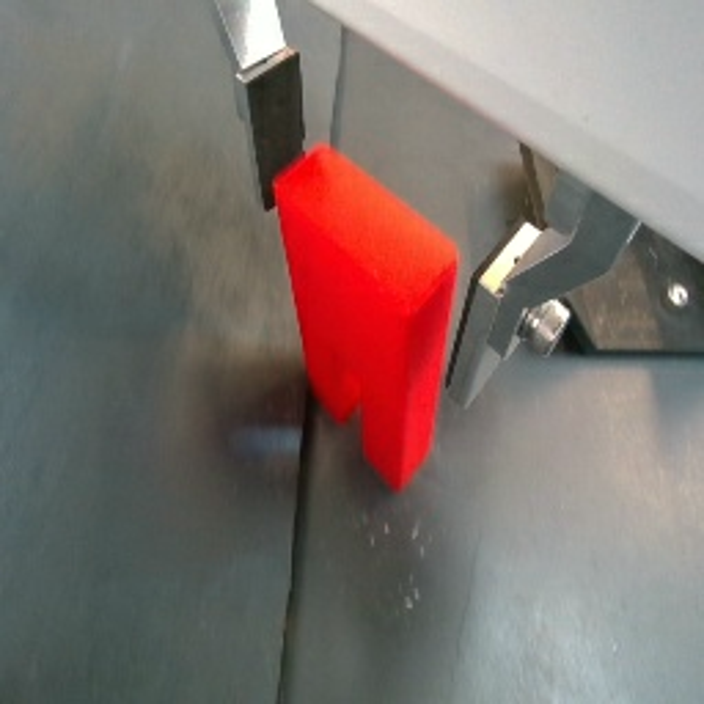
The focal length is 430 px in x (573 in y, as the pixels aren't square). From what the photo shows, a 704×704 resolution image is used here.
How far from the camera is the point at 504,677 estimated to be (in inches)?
6.51

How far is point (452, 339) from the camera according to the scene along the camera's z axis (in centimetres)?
23.6

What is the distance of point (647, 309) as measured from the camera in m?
0.23

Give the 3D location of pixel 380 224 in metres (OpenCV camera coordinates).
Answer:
(0.011, -0.030, 0.134)

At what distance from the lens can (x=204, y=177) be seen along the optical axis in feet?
0.70

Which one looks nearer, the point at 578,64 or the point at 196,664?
the point at 578,64

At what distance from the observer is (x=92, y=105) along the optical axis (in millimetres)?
184

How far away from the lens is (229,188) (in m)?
0.22

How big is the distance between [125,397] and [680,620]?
224 mm

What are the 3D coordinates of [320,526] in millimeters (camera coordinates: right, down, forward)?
(-11, 60, 197)

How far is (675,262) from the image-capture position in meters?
0.24

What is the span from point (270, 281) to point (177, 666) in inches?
5.30

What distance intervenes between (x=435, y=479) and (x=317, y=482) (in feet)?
0.18

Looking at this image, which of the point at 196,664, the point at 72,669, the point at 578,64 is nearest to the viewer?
the point at 578,64

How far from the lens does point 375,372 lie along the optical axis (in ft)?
0.51

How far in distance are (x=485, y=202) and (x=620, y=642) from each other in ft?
0.65

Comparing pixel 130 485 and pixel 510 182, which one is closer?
pixel 130 485

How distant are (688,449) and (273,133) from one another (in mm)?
213

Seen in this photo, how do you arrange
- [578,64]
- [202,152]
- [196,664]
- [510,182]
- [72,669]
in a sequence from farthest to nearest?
[510,182]
[202,152]
[196,664]
[72,669]
[578,64]

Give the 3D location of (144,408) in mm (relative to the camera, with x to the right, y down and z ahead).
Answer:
(-74, 16, 159)

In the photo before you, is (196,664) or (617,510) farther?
(617,510)

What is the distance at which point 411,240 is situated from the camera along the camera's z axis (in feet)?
0.42

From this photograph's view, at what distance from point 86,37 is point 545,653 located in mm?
279
